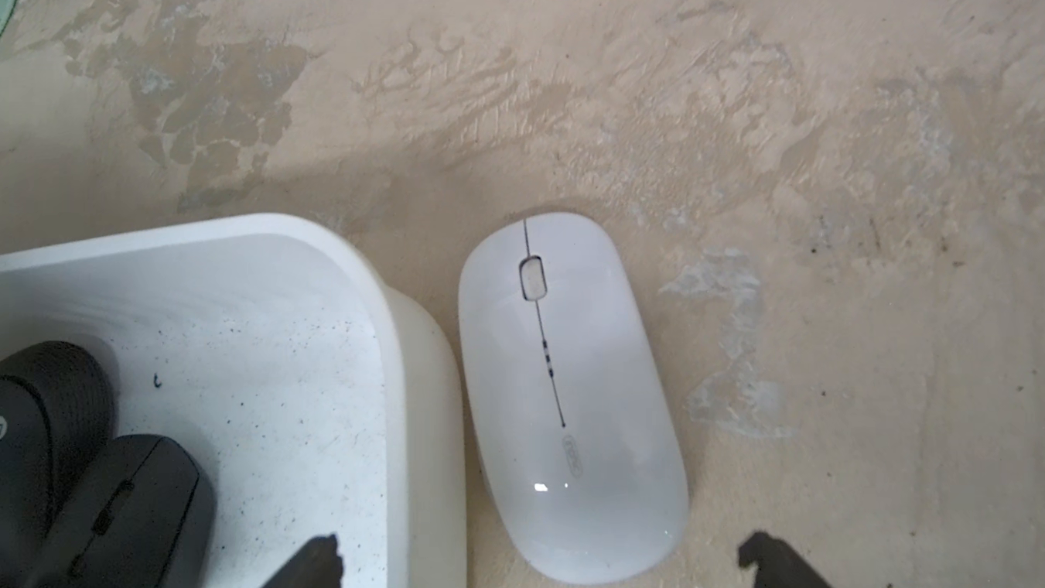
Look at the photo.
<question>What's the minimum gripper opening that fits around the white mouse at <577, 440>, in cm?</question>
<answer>The real-world width of the white mouse at <577, 440> is close to 5.7 centimetres.</answer>
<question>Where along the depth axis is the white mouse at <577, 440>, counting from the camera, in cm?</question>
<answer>The white mouse at <577, 440> appears at a camera distance of 14.9 centimetres.</answer>
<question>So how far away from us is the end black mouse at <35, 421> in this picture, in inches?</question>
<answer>Measured from the camera, the end black mouse at <35, 421> is 8.1 inches away.</answer>
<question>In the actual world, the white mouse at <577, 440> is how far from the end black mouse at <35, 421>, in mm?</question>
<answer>The distance from the white mouse at <577, 440> to the end black mouse at <35, 421> is 218 millimetres.</answer>
